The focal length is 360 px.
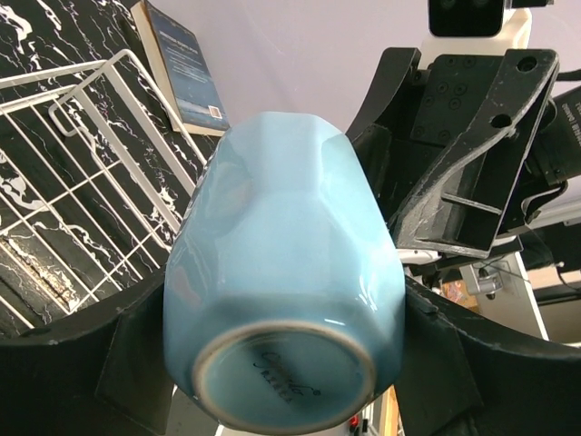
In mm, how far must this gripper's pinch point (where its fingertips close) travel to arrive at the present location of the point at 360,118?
94

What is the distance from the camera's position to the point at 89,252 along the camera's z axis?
14.98 inches

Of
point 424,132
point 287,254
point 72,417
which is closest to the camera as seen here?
point 72,417

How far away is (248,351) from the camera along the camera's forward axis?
0.281 feet

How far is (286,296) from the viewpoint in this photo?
82 millimetres

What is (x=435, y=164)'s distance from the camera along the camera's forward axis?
14.7 centimetres

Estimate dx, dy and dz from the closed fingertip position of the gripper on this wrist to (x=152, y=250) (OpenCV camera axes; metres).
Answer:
(-0.177, 0.018, 0.305)

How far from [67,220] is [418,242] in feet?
1.204

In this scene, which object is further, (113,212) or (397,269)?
(113,212)

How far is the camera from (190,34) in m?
0.667

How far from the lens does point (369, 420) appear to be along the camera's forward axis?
78.2cm

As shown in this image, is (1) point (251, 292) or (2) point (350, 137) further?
(2) point (350, 137)

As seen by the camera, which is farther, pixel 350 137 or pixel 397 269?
pixel 350 137

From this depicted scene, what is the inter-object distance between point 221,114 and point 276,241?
24.76 inches

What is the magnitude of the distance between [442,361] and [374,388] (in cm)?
1.9

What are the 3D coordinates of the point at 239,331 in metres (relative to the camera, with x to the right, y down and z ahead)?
(-0.012, 0.026, 0.083)

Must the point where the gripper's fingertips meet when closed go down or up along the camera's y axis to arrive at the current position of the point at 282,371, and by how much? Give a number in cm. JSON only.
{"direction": "down", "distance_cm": 1.8}

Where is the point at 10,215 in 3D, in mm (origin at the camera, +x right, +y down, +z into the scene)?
(-262, -5, 326)

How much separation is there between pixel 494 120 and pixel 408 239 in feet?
0.235

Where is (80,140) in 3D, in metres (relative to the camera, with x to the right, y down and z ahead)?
(-0.249, -0.095, 0.412)

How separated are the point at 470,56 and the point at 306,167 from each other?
14.0 cm

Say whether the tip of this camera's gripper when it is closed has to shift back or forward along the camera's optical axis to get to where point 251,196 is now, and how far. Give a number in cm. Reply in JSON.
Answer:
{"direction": "back", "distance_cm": 4.8}

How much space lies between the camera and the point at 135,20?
1.834ft

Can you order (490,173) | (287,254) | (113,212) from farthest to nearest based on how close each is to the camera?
(113,212) > (490,173) > (287,254)

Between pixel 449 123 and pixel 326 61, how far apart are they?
1.750ft

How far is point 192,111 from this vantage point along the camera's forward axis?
1.909 ft

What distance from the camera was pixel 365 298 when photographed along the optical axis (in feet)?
0.281
